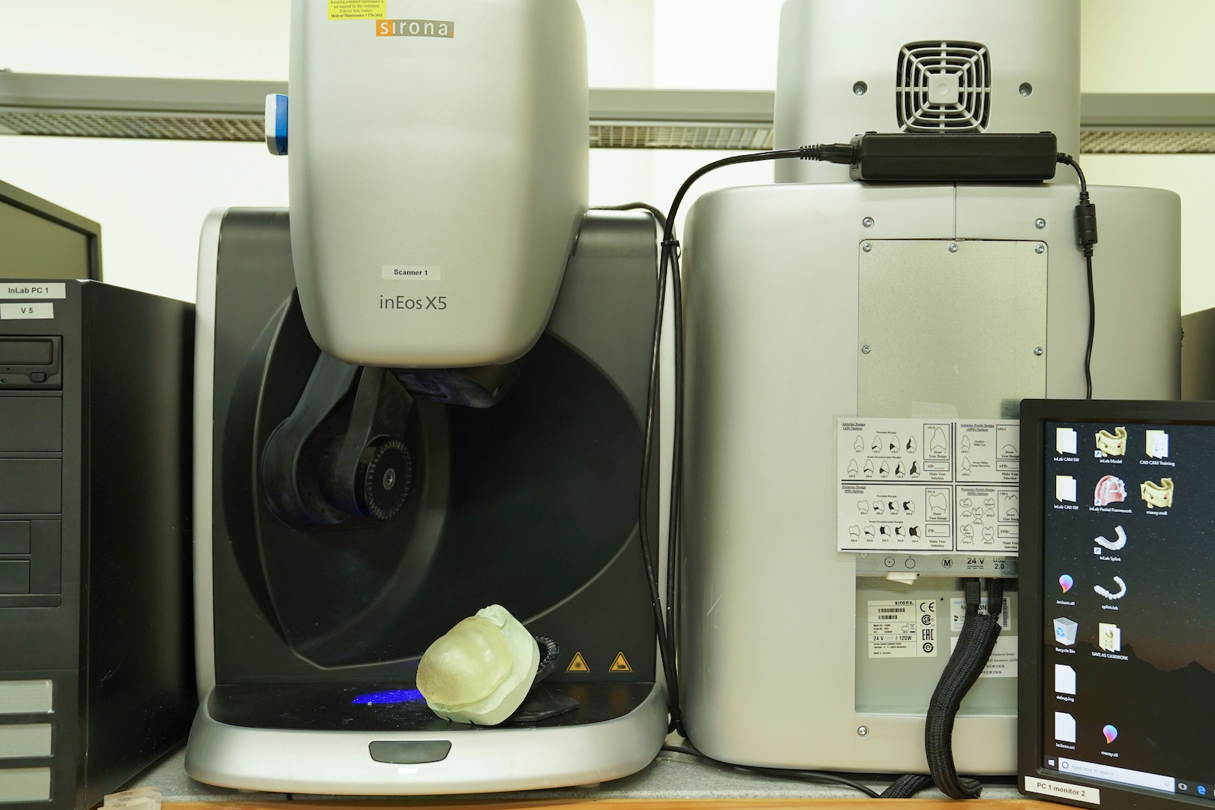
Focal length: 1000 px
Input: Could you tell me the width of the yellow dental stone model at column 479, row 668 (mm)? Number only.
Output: 77
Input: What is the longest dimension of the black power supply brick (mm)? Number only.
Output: 156
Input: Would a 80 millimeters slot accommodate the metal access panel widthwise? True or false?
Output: false
